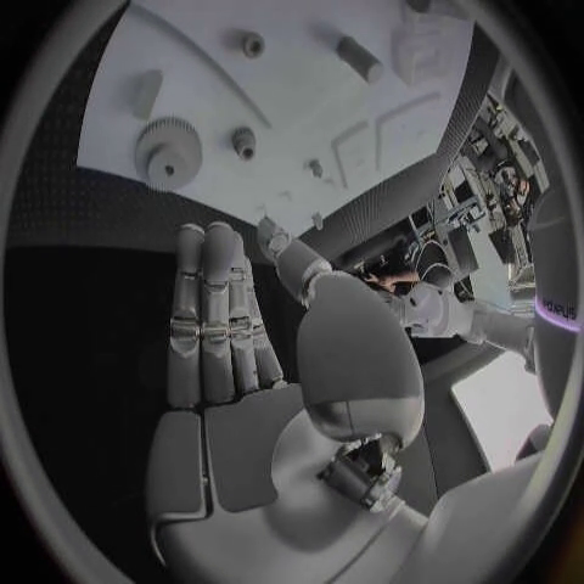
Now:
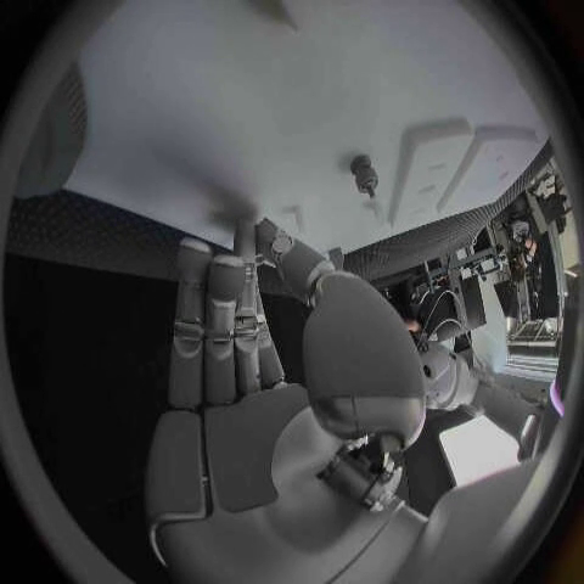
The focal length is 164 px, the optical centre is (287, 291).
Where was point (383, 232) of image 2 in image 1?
[348, 196]
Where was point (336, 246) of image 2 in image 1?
[316, 211]
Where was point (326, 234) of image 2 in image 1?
[307, 204]
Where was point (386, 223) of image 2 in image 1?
[344, 189]
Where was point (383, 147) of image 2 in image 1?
[323, 153]
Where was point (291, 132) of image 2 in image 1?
[280, 160]
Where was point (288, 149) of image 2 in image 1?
[279, 167]
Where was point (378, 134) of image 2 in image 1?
[318, 149]
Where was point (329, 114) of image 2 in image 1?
[294, 150]
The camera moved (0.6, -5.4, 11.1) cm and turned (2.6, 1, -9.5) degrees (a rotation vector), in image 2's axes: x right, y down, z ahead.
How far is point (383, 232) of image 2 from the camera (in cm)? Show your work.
Same point in image 1: (348, 196)
Lens distortion: too large to triangulate
Estimated depth ≈ 19.8 cm
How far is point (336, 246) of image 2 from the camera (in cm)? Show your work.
Same point in image 1: (316, 211)
Lens distortion: too large to triangulate
Estimated depth ≈ 21.5 cm
